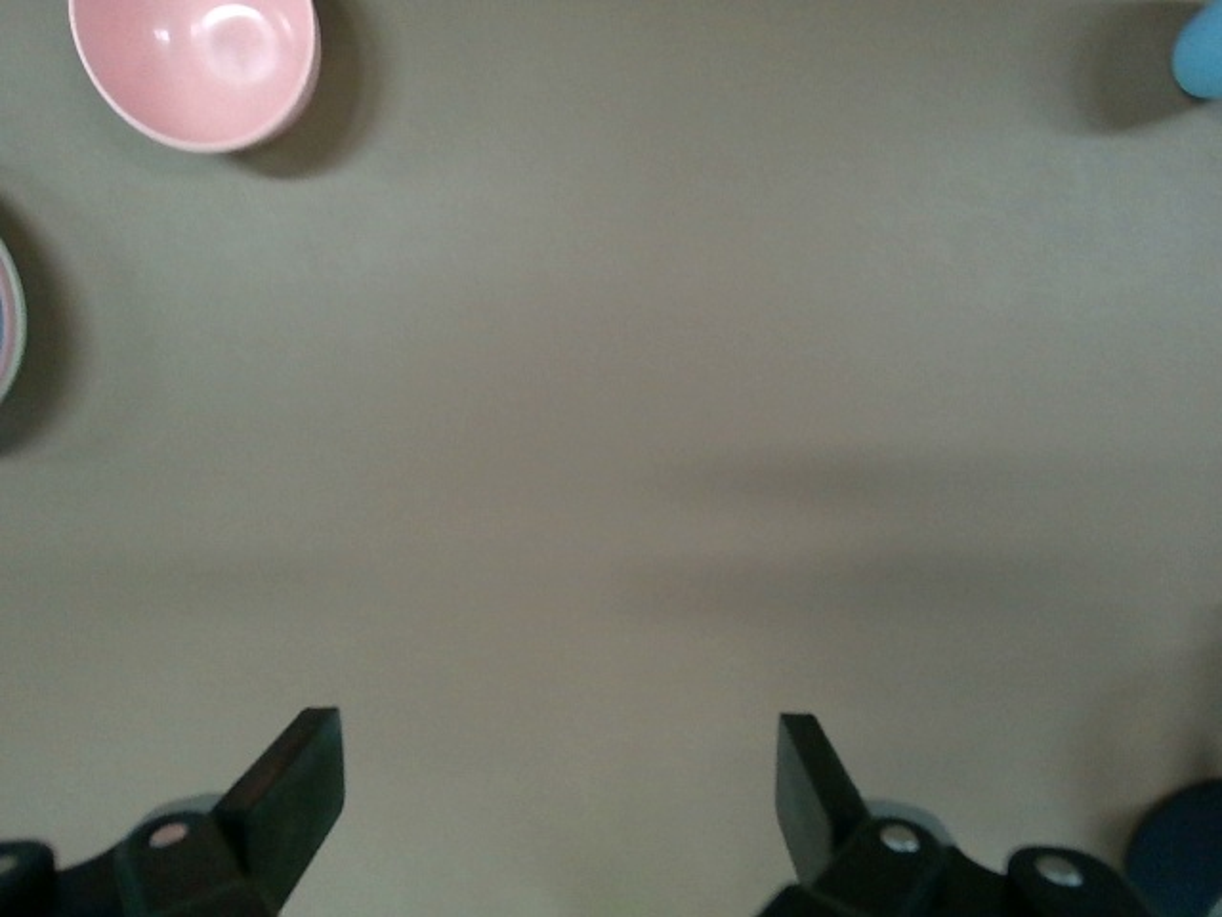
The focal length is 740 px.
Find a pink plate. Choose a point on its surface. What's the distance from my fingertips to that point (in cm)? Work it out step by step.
Where the fingertips would meet: at (567, 730), depth ≈ 16.4 cm
Pink plate: at (205, 75), depth ≈ 45.7 cm
Ahead = object depth - fingertip depth = 45.7 - 16.4 = 29.3 cm
Right of the fingertips ≈ -24.6 cm
Down from the fingertips ≈ -30.1 cm
Distance = √(ahead² + right² + down²) = √(29.3² + (-24.6)² + (-30.1)²) = 48.7 cm
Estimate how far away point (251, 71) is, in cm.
45.9
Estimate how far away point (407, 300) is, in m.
0.50
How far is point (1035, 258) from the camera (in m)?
0.50
